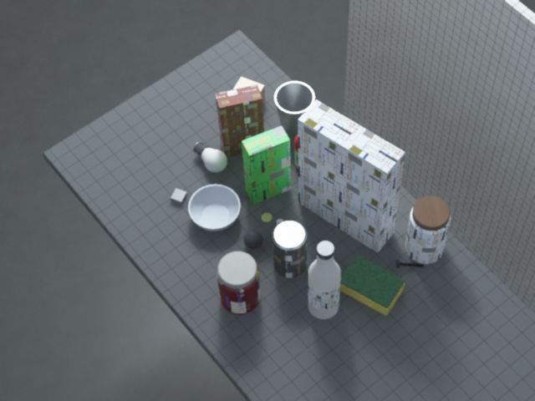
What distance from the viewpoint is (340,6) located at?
3697mm

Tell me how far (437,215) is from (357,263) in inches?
7.46

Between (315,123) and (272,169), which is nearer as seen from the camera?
(315,123)

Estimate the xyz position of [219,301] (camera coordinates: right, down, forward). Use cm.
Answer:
(-9.5, 19.9, 212.5)

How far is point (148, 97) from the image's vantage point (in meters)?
2.39

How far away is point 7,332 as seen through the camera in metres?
3.09

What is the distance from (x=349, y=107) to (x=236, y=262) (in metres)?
1.18

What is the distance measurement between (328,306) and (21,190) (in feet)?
5.17

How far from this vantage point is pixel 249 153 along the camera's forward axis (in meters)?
2.09

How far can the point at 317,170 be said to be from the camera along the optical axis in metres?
2.08

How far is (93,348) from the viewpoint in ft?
10.02

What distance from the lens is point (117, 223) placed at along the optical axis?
2.23 metres

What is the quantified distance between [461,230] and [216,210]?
3.198 feet

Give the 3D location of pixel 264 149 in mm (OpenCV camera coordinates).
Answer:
(-6, -100, 2091)

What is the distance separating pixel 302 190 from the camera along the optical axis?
86.02 inches

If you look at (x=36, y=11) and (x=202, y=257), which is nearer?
(x=202, y=257)

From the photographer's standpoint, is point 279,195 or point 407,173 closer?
point 279,195

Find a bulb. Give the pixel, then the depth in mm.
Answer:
(211, 157), 2249 mm
